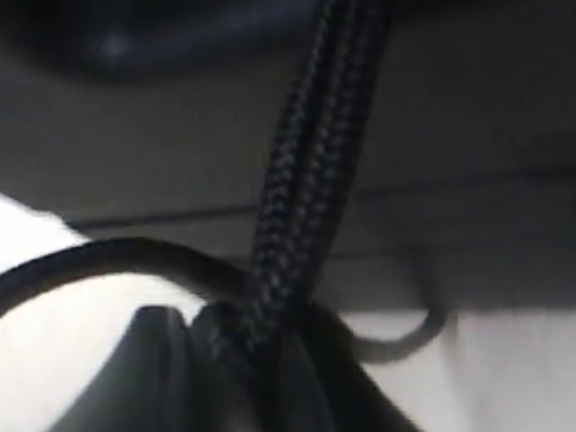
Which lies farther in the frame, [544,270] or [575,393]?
[575,393]

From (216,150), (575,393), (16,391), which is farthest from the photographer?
(16,391)

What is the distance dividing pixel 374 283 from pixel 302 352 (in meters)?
0.176

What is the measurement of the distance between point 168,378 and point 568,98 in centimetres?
10.0

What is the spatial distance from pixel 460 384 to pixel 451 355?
1.1cm

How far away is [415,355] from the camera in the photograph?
0.318 m

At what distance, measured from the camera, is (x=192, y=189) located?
222 millimetres

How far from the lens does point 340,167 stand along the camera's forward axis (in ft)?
0.379

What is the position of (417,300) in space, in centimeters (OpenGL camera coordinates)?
(4.3, -2.8, -28.7)

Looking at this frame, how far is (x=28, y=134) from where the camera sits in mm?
202

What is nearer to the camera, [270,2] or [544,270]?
[270,2]

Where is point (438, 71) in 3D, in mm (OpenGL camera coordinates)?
(27, 26, -154)

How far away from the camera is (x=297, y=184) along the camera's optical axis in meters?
0.117

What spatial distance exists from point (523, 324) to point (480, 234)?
0.087 meters

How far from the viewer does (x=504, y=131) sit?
17.2 centimetres

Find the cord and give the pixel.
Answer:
(321, 139)

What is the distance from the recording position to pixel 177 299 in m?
0.397

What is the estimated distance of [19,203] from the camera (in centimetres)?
25.0
